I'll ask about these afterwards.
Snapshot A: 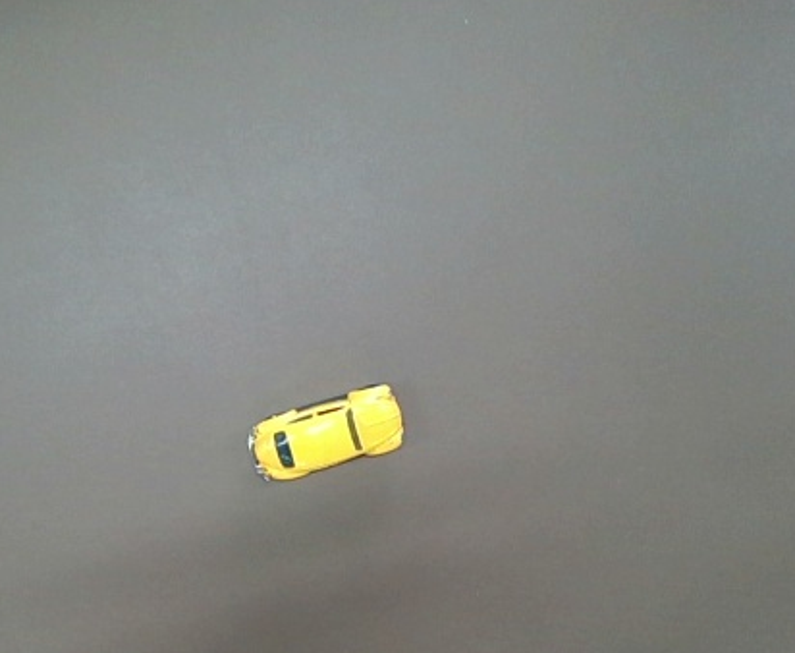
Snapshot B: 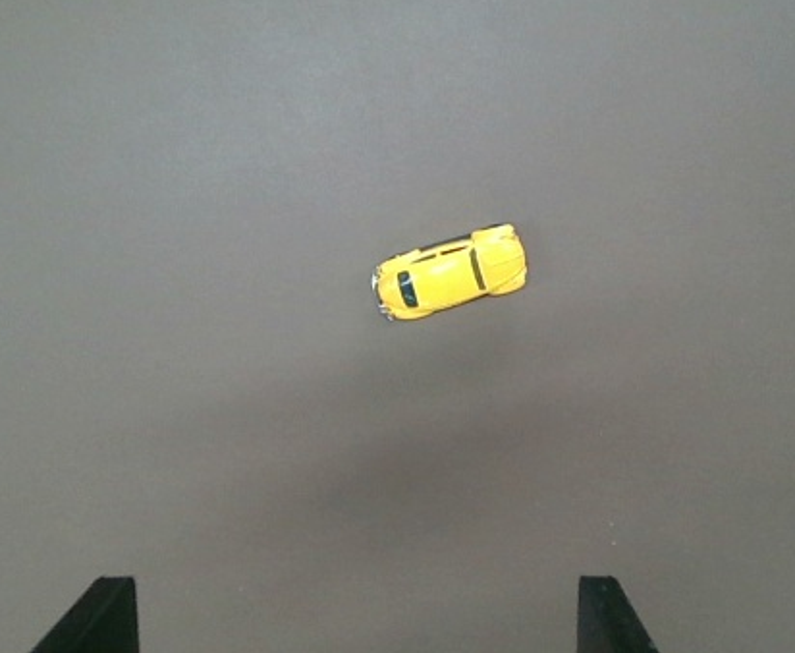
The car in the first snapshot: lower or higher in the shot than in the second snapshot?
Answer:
lower
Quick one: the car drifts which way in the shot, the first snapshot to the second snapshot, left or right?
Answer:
right
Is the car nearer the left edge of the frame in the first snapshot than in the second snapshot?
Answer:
yes
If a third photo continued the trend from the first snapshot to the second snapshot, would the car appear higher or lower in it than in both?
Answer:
higher
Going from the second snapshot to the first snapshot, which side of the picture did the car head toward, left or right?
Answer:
left
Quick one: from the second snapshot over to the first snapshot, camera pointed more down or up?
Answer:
up
